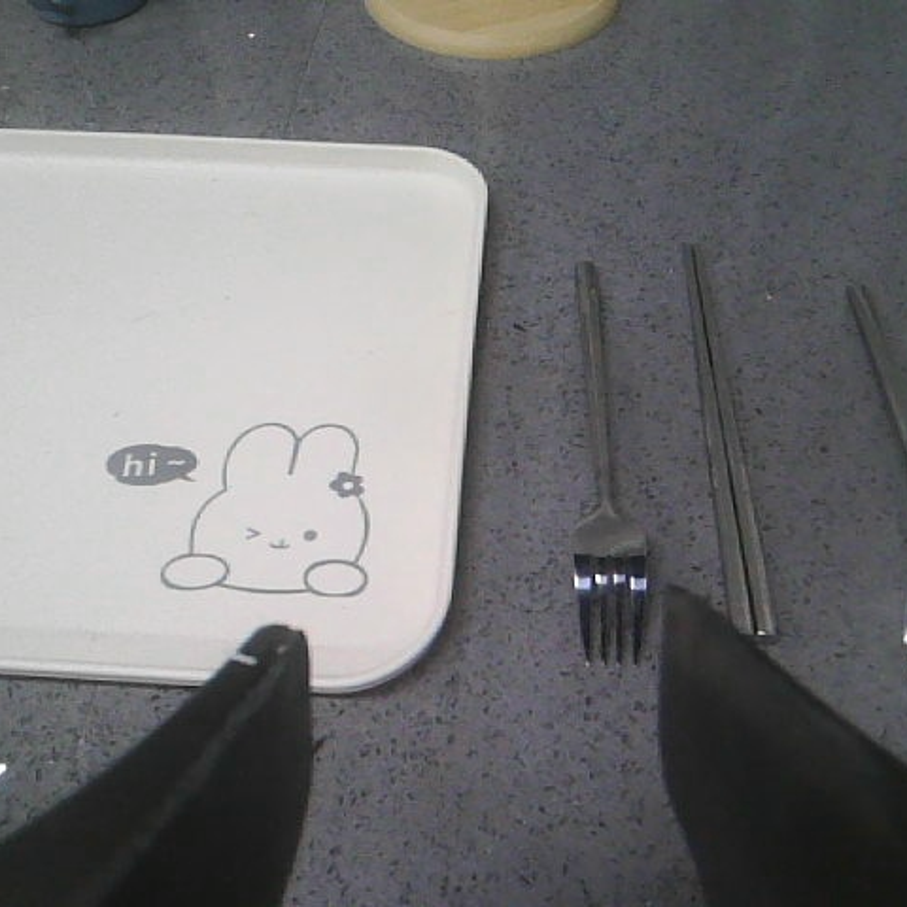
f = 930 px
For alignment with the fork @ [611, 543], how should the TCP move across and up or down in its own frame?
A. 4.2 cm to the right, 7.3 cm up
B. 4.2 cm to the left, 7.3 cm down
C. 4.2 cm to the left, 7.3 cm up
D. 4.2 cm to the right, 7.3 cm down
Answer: D.
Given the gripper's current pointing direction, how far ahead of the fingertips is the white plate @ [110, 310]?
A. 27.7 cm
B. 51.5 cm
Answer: A.
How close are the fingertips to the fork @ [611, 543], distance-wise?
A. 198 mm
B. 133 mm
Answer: A.
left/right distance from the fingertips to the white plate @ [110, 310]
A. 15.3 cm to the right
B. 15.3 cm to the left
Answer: B.
